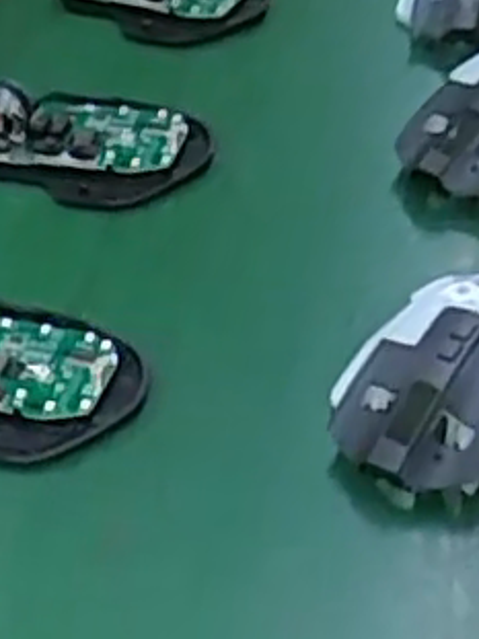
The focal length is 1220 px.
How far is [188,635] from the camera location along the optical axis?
0.376m

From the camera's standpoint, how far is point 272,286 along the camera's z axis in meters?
0.519

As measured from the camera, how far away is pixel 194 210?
21.51 inches

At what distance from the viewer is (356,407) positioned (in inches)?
16.69

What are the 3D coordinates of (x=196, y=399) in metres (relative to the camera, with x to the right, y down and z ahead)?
(-0.016, 0.030, 0.459)

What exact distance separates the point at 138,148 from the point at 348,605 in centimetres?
25.8

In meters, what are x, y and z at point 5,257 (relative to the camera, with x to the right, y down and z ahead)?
(-0.099, -0.026, 0.519)

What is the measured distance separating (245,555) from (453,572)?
68mm

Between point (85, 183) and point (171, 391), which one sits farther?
point (85, 183)

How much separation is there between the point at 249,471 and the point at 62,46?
0.315m

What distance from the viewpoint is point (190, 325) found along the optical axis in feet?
1.621

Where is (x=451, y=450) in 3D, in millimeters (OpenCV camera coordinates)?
(69, 43, 402)

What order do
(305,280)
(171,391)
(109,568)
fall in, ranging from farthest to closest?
(305,280) → (171,391) → (109,568)

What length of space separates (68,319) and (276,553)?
0.137 meters

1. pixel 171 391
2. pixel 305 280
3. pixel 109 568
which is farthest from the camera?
pixel 305 280

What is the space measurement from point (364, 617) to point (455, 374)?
0.284 feet

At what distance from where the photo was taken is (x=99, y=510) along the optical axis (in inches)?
16.44

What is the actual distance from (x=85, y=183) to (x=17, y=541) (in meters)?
0.197

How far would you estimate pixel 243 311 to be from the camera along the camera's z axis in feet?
1.665

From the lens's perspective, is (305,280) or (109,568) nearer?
(109,568)

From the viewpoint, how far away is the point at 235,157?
56.6 cm

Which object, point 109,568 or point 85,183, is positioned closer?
point 109,568

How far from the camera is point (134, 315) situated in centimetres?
49.2
